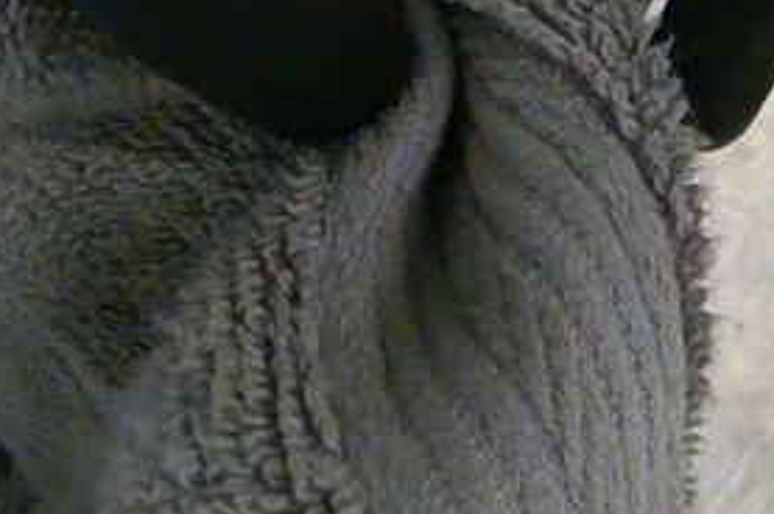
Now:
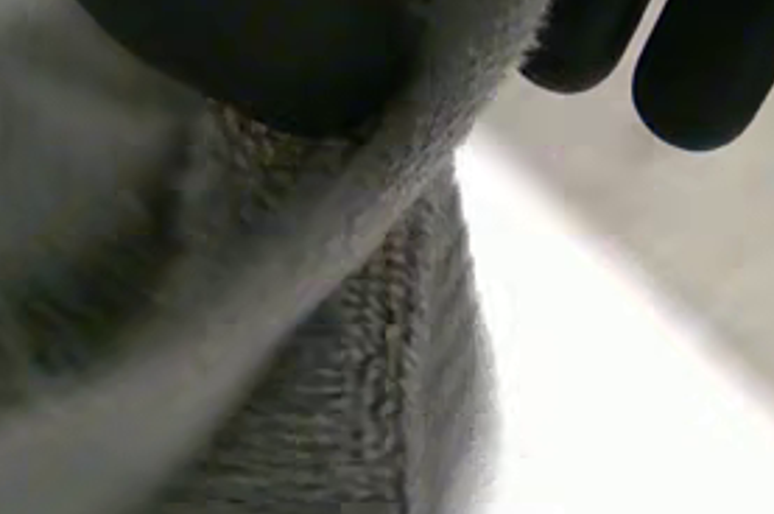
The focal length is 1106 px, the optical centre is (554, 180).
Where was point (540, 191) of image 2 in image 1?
out of view
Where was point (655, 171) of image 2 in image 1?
out of view
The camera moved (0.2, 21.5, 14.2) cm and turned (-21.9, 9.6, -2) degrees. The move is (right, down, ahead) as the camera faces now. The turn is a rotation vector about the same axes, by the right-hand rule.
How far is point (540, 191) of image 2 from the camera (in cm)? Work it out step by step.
Match in image 1: out of view, so can't triangulate
Depth: about 59.6 cm
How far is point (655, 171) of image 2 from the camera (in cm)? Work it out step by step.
Match in image 1: out of view, so can't triangulate
Depth: about 57.6 cm
